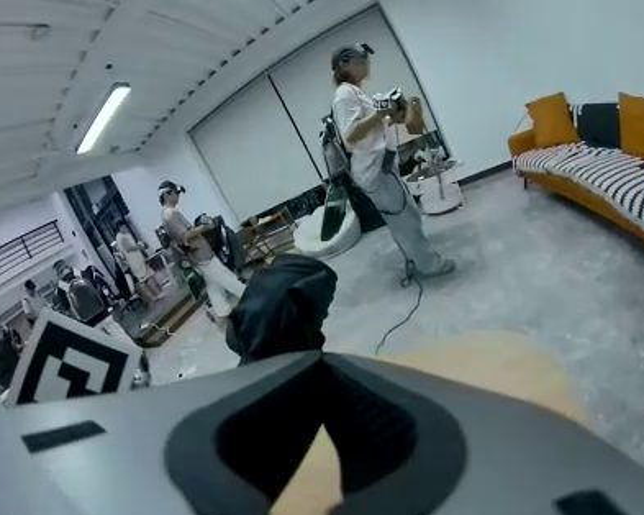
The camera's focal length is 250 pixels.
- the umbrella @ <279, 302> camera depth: 21 centimetres
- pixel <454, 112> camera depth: 236 centimetres
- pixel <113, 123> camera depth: 242 centimetres
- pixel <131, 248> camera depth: 364 centimetres
